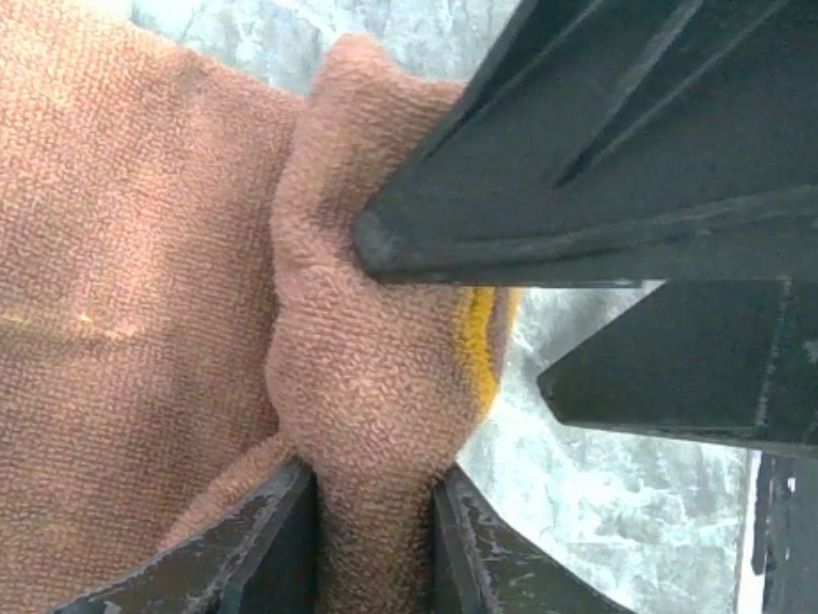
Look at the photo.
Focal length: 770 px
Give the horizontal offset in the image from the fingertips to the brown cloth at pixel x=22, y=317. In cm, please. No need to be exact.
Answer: 6 cm to the left.
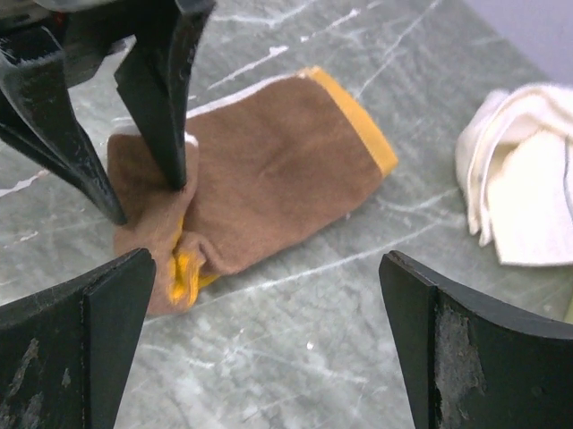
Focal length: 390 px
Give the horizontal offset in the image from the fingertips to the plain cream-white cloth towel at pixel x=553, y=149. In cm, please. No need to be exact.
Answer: 25 cm to the right.
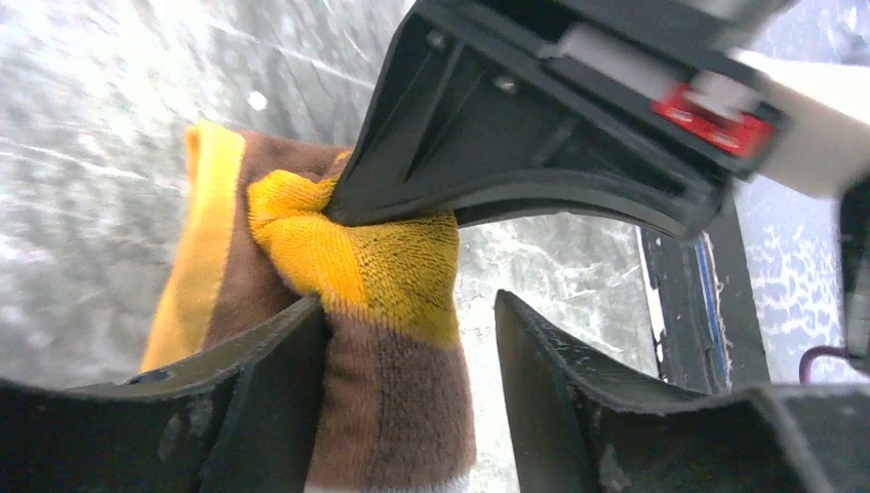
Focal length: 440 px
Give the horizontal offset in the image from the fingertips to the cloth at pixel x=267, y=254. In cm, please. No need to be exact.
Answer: 5 cm to the left.
